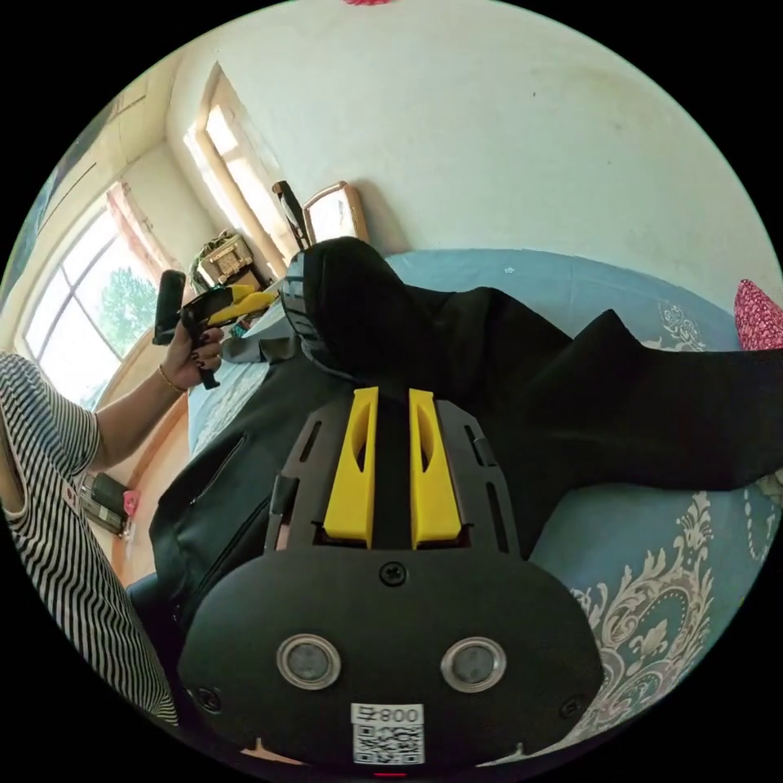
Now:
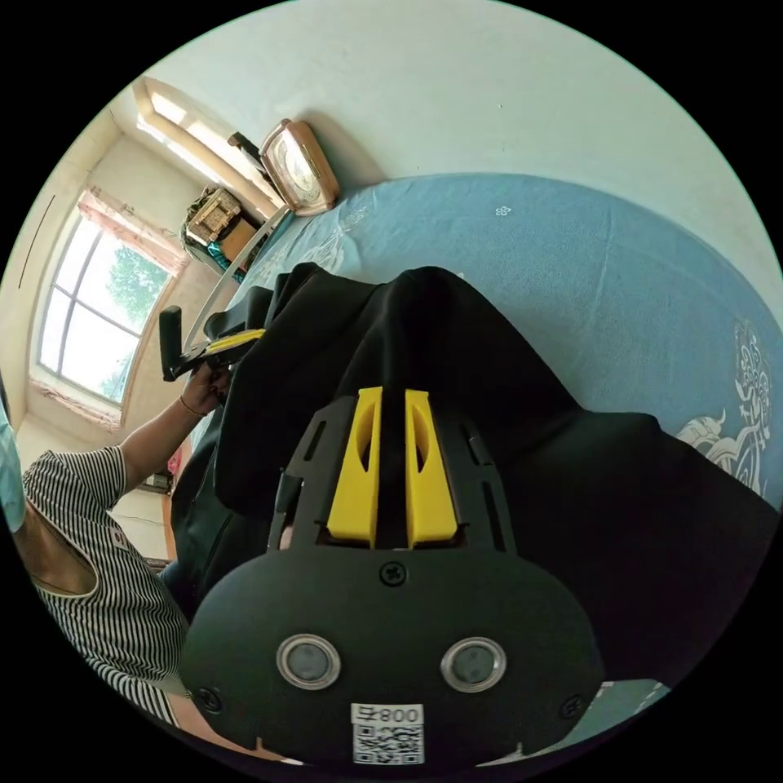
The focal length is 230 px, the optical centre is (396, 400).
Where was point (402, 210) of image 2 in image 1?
[434, 268]
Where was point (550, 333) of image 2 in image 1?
[557, 321]
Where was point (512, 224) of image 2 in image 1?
[519, 275]
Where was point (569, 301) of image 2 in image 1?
[563, 307]
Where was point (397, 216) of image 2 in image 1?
[431, 271]
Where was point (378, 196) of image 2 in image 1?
[407, 259]
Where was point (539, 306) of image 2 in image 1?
[547, 311]
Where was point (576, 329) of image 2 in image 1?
[570, 319]
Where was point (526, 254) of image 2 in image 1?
[532, 289]
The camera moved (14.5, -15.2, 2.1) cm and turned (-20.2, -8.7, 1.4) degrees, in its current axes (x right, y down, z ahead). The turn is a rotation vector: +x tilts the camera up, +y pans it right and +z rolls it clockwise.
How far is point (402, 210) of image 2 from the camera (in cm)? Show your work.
Same point in image 1: (434, 268)
Lens distortion: too large to triangulate
Depth ~ 33.7 cm
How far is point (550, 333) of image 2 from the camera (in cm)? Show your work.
Same point in image 1: (557, 321)
Lens distortion: too large to triangulate
Depth ~ 16.5 cm
